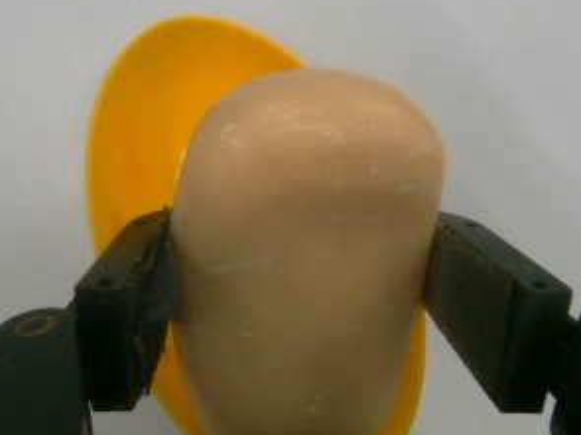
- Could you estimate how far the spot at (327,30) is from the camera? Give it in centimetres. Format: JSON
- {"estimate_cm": 17.7}
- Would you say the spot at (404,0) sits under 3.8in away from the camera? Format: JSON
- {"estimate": false}
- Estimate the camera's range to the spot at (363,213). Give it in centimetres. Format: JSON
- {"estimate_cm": 7.9}
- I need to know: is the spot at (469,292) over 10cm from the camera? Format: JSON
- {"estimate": false}
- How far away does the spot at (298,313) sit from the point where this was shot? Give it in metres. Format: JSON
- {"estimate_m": 0.082}
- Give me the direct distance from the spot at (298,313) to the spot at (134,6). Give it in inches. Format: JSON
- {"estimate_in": 5.8}
